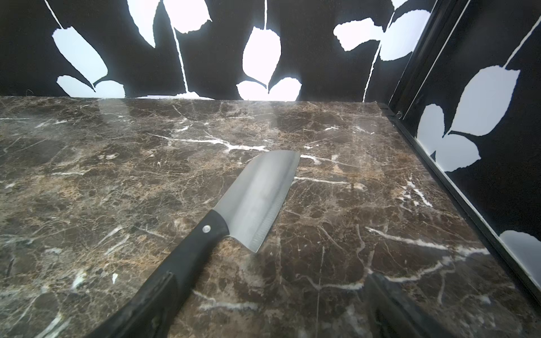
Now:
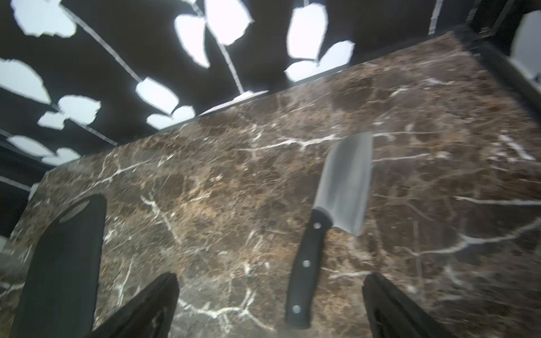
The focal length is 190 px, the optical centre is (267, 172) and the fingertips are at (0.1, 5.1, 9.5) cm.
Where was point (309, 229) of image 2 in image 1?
[192, 232]
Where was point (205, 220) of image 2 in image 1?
[57, 201]
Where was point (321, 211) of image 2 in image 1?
[217, 213]
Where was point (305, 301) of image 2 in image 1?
out of view
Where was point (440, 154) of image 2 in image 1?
[357, 185]
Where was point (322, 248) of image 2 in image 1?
[204, 264]
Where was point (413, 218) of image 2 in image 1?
[322, 243]
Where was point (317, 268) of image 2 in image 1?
[186, 290]
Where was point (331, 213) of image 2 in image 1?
[231, 221]
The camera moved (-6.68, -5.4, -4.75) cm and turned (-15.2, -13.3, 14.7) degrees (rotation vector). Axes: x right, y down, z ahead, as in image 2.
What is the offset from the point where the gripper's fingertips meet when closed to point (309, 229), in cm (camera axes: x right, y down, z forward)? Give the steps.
Same point in image 1: (192, 232)
Lens distortion: small
With the camera's turn undone = (192, 232) rotated by (15.2, 13.3, -14.7) degrees = (251, 188)
Disparity in x = 251 - 309 = -58 px
Pixels from centre = 251 - 267 = -16 px
Depth = (focal length * move right - pixels from centre * move ahead) / disparity = (190 * (-6.68) - (-16) * (-4.75)) / (-58) = (-1269.2 - 76) / (-58) = -1345.2 / (-58) = 23.2 cm
Right of the camera ~ 5.1 cm
Down from the camera ~ 6.5 cm
Offset = (right, down, depth) - fingertips = (5.1, 6.5, 23.2) - (0.1, 5.1, 9.5) = (5.0, 1.4, 13.7) cm
Would the fingertips close on that exact spot? no
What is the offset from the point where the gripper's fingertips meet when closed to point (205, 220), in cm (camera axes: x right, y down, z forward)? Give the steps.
Same point in image 1: (57, 201)
Lens distortion: small
With the camera's turn undone = (57, 201) rotated by (15.2, 13.3, -14.7) degrees = (145, 187)
Disparity in x = 145 - 205 = -60 px
Pixels from centre = 145 - 267 = -122 px
Depth = (focal length * move right - pixels from centre * move ahead) / disparity = (190 * (-6.68) - (-122) * (-4.75)) / (-60) = (-1269.2 - 579.5) / (-60) = -1848.7 / (-60) = 30.8 cm
Right of the camera ~ -10.1 cm
Down from the camera ~ 7.3 cm
Offset = (right, down, depth) - fingertips = (-10.1, 7.3, 30.8) - (0.1, 5.1, 9.5) = (-10.2, 2.2, 21.3) cm
Would the fingertips close on that exact spot? no
